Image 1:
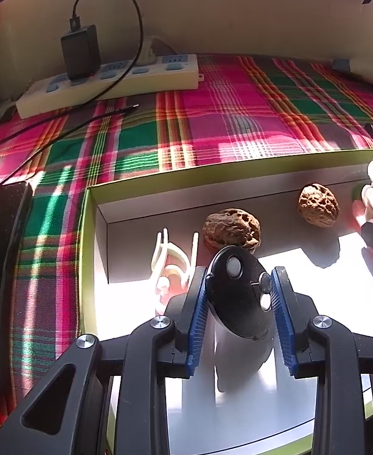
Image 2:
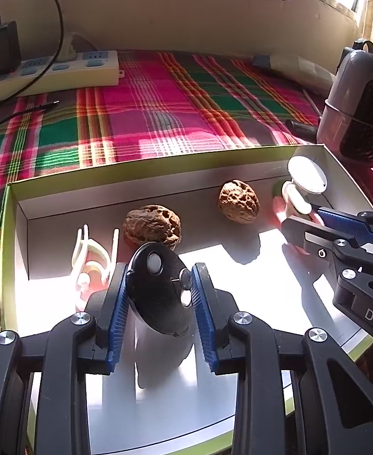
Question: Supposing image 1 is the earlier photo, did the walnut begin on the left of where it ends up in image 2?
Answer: no

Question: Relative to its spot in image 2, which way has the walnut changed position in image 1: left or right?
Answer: right

